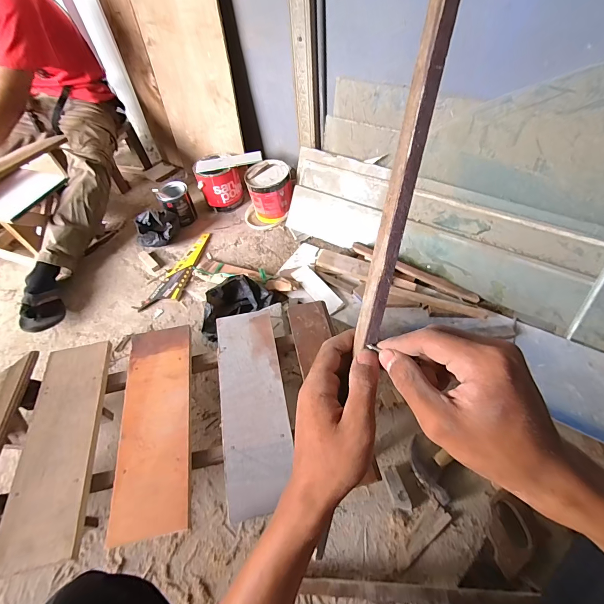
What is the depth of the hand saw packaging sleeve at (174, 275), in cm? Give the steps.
Endpoints: (210, 233), (140, 312)
Real span ~ 35.1 cm
Span in pixels = sqrt((210 - 140)**2 + (312 - 233)**2) = 106 px
Focal length ~ 330 px
Distance = focal length * real span / span in pixels = 330 * 35.1 / 106 = 109.3 cm
